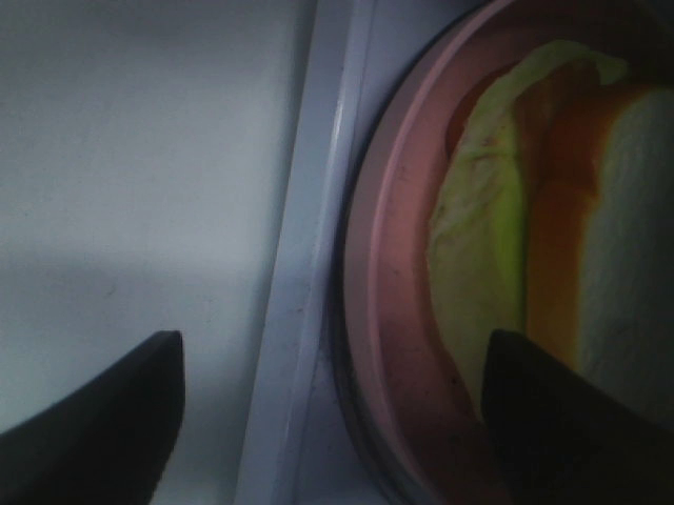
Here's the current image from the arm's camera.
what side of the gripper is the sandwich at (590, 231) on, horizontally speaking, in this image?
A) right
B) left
A
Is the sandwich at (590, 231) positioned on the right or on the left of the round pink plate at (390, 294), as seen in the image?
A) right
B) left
A
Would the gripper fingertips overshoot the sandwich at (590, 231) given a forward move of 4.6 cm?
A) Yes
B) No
B
